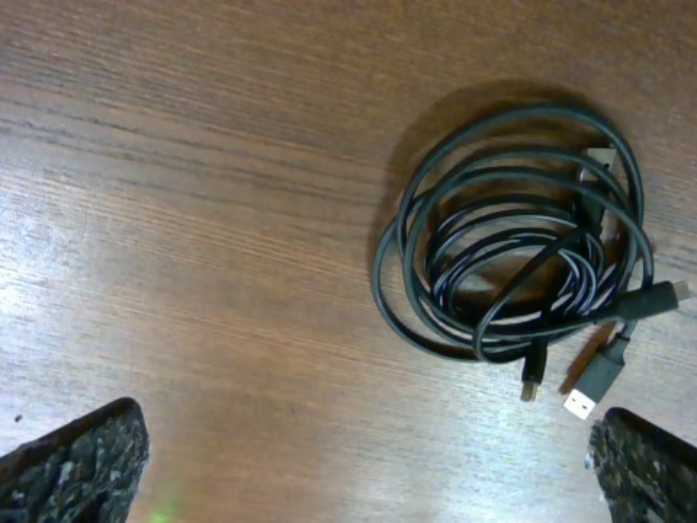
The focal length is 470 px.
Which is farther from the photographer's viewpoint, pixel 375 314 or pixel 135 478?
pixel 375 314

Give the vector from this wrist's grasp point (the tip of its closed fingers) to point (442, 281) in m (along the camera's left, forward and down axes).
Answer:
(-0.033, 0.097, -0.026)

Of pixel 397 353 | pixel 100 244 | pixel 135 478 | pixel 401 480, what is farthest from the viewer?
pixel 401 480

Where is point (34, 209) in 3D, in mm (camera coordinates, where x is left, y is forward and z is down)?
(129, 202, -21)

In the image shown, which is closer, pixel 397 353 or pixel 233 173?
pixel 233 173

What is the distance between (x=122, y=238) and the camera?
0.206 metres

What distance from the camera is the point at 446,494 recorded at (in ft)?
0.923

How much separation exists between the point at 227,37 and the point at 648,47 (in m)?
0.145

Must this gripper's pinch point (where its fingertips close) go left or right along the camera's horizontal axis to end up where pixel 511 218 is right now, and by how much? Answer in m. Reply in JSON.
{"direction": "right", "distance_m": 0.058}

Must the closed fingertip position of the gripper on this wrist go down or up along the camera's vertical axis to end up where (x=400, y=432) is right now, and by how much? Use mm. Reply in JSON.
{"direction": "down", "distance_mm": 60}

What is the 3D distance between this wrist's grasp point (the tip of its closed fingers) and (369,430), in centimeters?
17.2

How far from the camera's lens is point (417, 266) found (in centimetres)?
20.1

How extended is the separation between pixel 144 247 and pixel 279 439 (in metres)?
0.129

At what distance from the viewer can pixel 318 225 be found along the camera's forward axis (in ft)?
0.646

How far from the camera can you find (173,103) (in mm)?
176

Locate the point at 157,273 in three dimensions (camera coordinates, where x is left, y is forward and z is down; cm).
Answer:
(8.4, 21.4, 0.6)

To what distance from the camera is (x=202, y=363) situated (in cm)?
23.9

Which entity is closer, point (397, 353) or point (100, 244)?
point (100, 244)

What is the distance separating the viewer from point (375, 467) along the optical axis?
27.2 cm

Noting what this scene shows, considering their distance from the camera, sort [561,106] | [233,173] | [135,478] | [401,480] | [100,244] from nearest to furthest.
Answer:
[135,478] → [561,106] → [233,173] → [100,244] → [401,480]

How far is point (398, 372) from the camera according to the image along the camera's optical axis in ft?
0.769

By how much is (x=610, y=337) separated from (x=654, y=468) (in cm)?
16.0

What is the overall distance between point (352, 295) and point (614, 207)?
113 millimetres

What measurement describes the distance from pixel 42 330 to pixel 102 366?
3.2cm

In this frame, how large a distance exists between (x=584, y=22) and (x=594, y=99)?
0.027 metres

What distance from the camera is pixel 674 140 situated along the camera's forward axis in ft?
0.553

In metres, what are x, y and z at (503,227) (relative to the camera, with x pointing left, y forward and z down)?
(-0.064, 0.191, -0.014)
